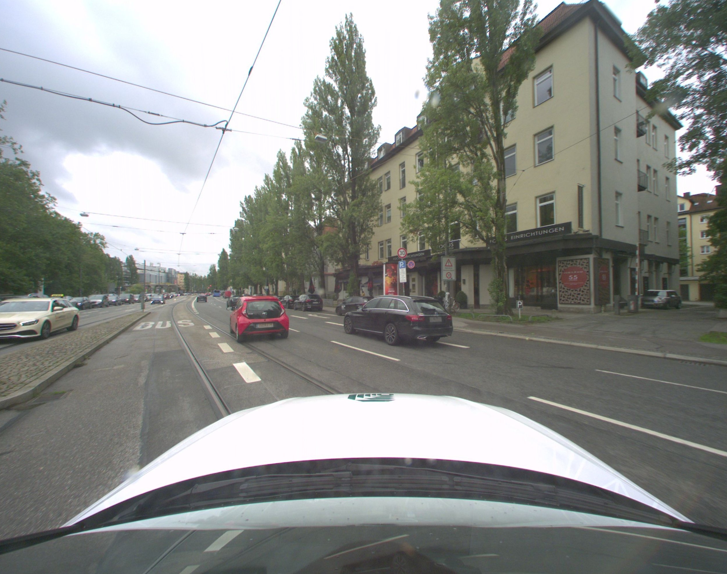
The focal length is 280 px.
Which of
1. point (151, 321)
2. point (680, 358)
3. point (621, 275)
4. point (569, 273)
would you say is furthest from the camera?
point (621, 275)

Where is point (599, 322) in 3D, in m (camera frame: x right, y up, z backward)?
(11.00, -1.64, -12.96)

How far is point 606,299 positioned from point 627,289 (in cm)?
443

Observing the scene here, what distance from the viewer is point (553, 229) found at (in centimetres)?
1726

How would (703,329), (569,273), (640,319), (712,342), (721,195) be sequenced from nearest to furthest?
(712,342) → (703,329) → (640,319) → (569,273) → (721,195)

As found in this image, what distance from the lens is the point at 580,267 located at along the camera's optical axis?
55.5ft

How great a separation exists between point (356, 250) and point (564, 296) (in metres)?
17.6

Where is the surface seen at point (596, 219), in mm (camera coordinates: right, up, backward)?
(13938, 4007, -16610)

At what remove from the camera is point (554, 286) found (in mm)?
20673

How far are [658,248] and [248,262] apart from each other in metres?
72.1

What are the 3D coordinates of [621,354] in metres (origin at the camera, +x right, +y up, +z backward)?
(6.67, -1.73, -7.18)

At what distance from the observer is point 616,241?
58.3 ft

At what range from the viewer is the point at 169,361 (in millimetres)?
6366

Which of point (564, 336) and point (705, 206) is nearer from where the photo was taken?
point (564, 336)

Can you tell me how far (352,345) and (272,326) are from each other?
267cm

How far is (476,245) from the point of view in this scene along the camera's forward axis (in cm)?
2255

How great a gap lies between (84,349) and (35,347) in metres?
1.55

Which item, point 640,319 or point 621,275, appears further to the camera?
point 621,275

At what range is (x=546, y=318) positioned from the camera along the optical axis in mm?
14494

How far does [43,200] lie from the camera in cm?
472

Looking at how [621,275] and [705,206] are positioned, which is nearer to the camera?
[621,275]

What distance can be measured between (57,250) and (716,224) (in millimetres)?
41102

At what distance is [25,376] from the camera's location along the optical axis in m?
4.87
